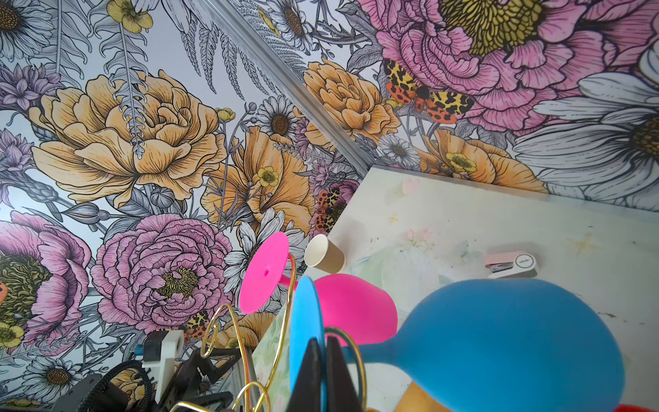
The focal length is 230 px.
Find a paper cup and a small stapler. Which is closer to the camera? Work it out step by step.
Paper cup: pixel (323, 256), depth ≈ 57.8 cm
Small stapler: pixel (516, 263), depth ≈ 34.5 cm
Compare the depths: 34.5 < 57.8
Closer: small stapler
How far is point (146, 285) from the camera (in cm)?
61.5
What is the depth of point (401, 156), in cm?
63.0
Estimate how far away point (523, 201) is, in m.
0.40
